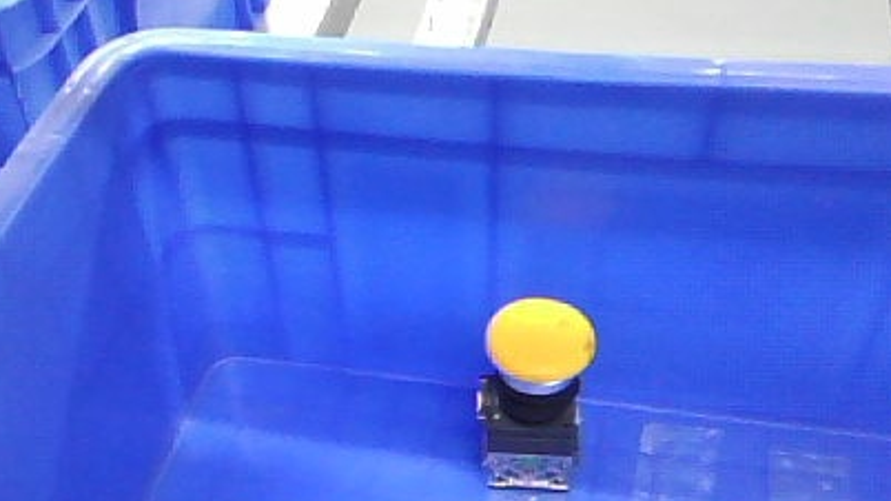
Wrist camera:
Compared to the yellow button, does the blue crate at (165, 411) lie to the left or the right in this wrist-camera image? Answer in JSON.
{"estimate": "left"}

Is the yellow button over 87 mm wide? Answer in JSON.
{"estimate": false}

